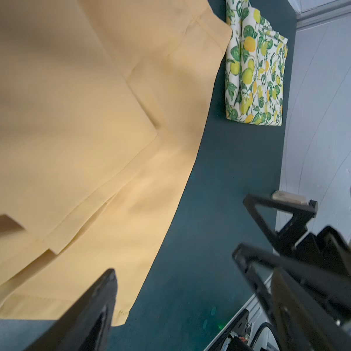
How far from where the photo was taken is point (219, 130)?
33.2 centimetres

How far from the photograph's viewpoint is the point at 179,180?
283 mm

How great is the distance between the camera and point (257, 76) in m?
0.338

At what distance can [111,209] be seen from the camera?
218 millimetres

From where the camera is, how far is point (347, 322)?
0.370ft

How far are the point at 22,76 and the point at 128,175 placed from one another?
0.378 ft

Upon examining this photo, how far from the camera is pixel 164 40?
22.8 cm

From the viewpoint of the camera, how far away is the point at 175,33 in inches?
9.18

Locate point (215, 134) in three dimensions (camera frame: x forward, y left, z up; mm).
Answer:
(326, -69, 65)

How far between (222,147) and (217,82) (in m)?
0.101

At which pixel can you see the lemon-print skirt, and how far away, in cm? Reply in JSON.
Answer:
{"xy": [255, 69], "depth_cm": 32.1}

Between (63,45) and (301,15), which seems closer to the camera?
(63,45)

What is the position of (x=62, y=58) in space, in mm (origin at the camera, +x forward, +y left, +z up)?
(160, 88, 86)

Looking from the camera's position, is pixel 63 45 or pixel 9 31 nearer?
pixel 9 31

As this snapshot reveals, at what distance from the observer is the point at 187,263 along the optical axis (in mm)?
324

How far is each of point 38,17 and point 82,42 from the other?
1.26 inches

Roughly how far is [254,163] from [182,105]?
247 millimetres

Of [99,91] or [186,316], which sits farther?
[186,316]
